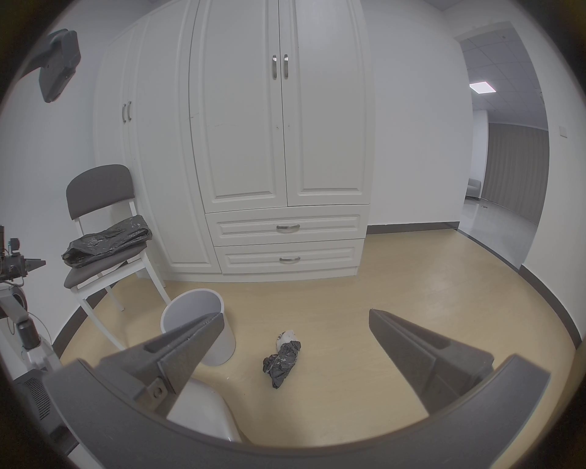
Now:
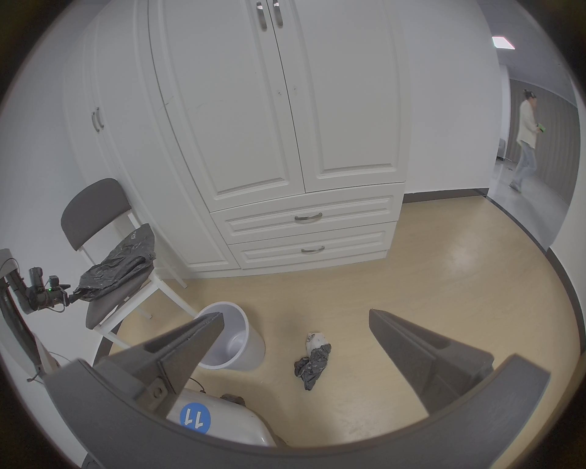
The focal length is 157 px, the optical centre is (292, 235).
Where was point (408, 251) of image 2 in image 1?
[378, 270]
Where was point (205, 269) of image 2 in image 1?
[187, 270]
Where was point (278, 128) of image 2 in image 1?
[273, 153]
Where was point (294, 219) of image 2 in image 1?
[276, 228]
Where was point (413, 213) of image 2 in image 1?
[384, 242]
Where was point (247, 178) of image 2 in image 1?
[243, 188]
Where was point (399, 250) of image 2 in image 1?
[369, 269]
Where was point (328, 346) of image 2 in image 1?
[298, 343]
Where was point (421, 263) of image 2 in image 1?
[390, 280]
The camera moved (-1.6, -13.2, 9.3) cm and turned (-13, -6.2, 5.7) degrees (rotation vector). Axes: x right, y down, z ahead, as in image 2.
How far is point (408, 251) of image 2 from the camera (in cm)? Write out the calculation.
Same point in image 1: (378, 270)
Lens distortion: too large to triangulate
Estimated depth ≈ 79.6 cm
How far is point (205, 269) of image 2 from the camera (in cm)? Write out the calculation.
Same point in image 1: (187, 270)
Lens distortion: too large to triangulate
Estimated depth ≈ 85.8 cm
